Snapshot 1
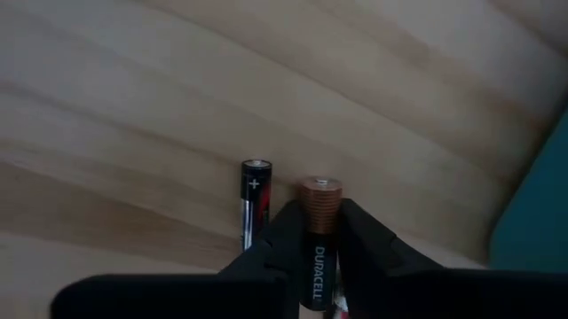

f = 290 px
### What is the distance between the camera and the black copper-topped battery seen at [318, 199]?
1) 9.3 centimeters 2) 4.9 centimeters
1) 9.3 centimeters

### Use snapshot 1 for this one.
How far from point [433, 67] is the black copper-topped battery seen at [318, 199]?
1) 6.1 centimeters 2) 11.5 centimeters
1) 6.1 centimeters

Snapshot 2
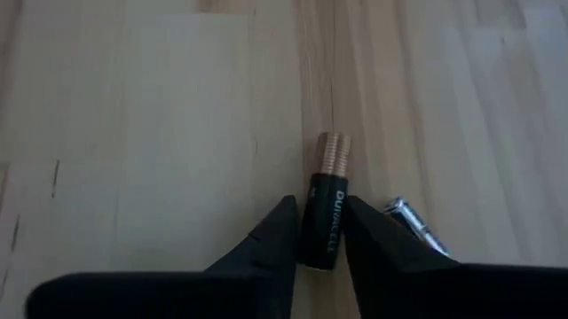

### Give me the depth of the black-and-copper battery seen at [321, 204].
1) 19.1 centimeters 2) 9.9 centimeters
2) 9.9 centimeters

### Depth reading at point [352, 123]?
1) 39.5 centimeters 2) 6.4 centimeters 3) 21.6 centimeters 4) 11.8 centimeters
4) 11.8 centimeters

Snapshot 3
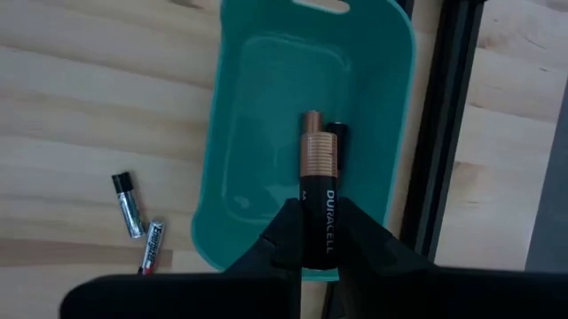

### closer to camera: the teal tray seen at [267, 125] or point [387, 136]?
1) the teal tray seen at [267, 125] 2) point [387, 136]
2) point [387, 136]

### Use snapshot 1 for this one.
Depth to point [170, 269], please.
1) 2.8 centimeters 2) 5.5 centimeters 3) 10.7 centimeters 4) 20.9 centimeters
3) 10.7 centimeters

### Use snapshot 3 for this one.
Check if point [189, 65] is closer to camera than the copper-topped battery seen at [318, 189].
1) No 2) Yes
1) No

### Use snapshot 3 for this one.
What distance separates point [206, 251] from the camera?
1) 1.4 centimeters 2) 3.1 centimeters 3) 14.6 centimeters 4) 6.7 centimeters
3) 14.6 centimeters

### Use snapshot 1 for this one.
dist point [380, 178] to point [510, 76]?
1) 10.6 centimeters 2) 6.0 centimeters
2) 6.0 centimeters

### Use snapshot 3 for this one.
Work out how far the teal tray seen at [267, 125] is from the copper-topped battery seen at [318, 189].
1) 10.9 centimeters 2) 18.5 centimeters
1) 10.9 centimeters

